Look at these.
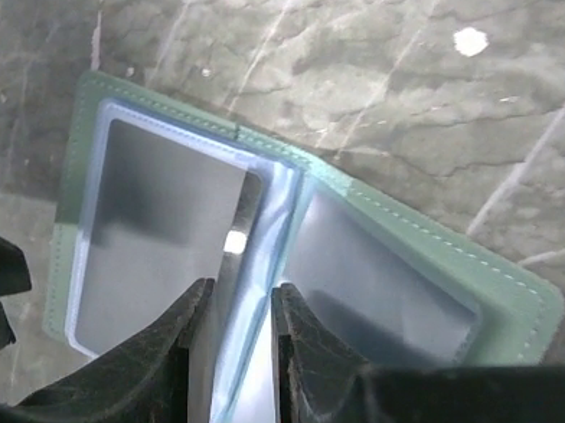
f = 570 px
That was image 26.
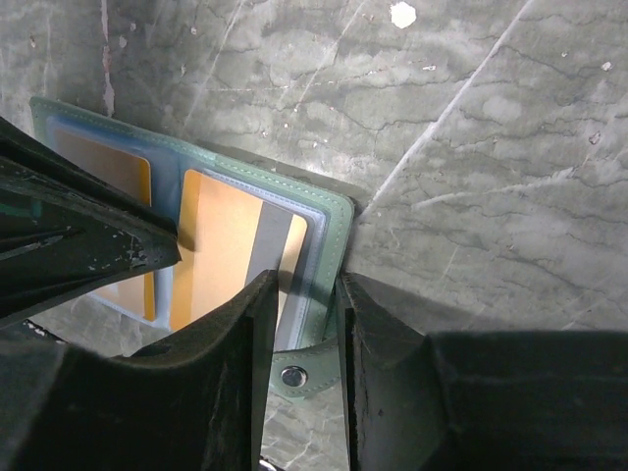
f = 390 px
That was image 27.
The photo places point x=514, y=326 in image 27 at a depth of 0.132 m.
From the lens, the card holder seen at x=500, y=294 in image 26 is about 0.148 m away.
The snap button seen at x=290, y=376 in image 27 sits 0.175 m from the camera.
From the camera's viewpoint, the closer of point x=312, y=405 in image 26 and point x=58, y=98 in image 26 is point x=312, y=405 in image 26.
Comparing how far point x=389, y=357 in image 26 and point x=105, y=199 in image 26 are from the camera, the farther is point x=105, y=199 in image 26.
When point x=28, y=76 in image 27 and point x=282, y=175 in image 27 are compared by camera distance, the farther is point x=28, y=76 in image 27.
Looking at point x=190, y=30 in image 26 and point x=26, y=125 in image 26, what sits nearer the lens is point x=190, y=30 in image 26.
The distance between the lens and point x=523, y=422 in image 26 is 0.032 m.
